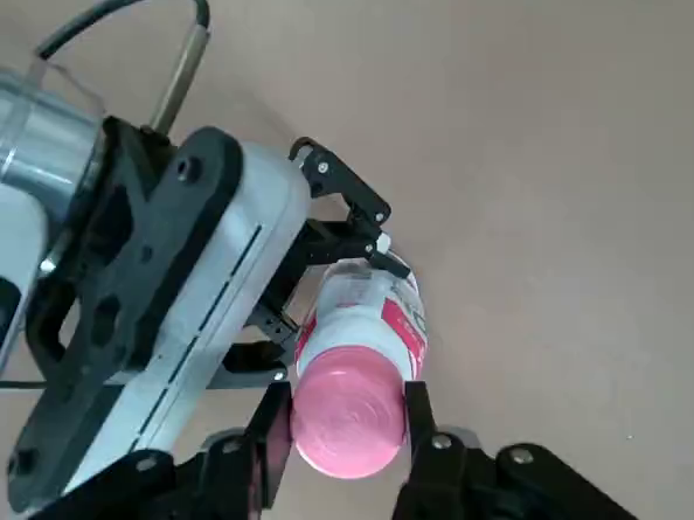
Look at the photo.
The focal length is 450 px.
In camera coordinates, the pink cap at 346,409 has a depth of 144 millimeters.
